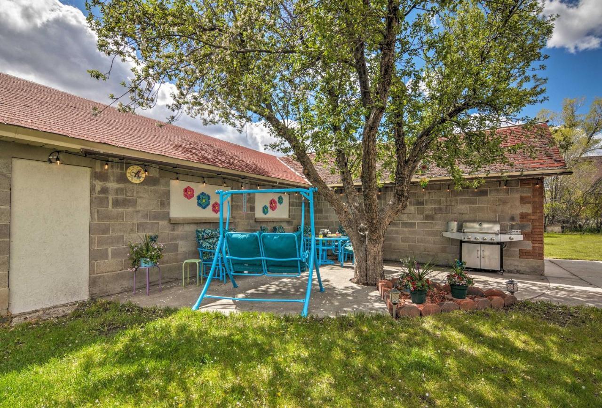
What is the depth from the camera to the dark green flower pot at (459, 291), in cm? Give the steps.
Edge pixels: (450, 287), (468, 287)
Physical size across the view ≈ 30.9 cm
Size in pixels = 468 - 450 = 18 px
Focal length ≈ 270 px
Depth = focal length * physical size / size in pixels = 270 * 30.9 / 18 = 463.5 cm
